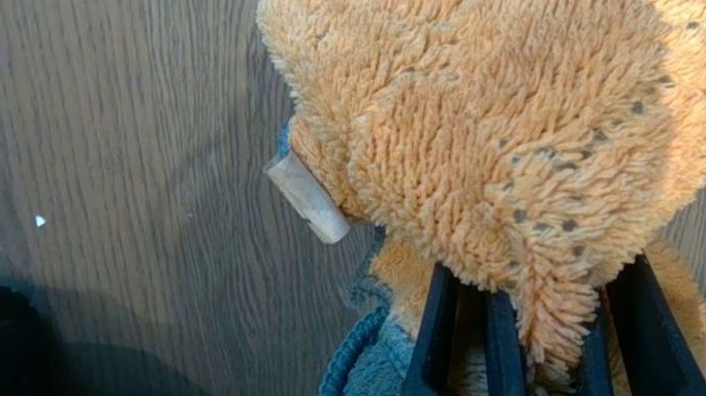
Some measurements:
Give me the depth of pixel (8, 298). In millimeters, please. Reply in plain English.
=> From the lens, pixel (8, 298) is about 483mm away.
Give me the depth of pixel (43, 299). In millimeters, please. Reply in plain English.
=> From the lens, pixel (43, 299) is about 518mm away.
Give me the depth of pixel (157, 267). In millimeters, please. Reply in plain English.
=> From the lens, pixel (157, 267) is about 487mm away.
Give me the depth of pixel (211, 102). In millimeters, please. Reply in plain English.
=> From the lens, pixel (211, 102) is about 434mm away.
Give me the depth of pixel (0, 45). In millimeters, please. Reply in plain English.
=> From the lens, pixel (0, 45) is about 451mm away.
